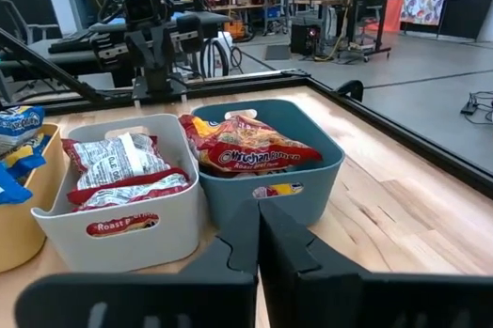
Question: Should the packet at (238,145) go down or up in the frame in order to reach the white bin at (130,251)?
Answer: down

Question: Going by the photo, to move the white bin at (130,251) to where the teal bin at (280,115) is, would you go right or left?
Answer: right

Question: Is the packet to the right of the white bin at (130,251) or to the left of it, in the image?
Answer: right

